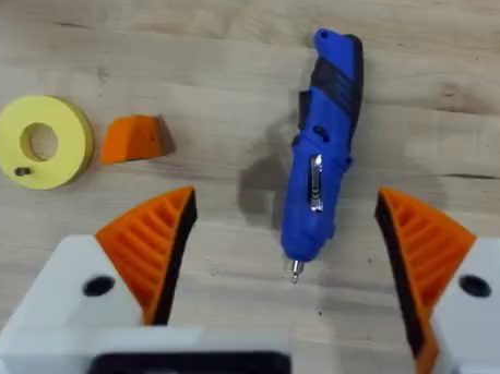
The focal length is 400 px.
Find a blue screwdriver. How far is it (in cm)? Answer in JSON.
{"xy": [324, 157], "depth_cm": 34.7}
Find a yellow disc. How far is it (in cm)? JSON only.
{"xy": [43, 141], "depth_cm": 39.2}
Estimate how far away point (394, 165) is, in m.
0.389
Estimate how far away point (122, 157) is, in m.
0.303
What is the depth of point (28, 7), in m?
0.384
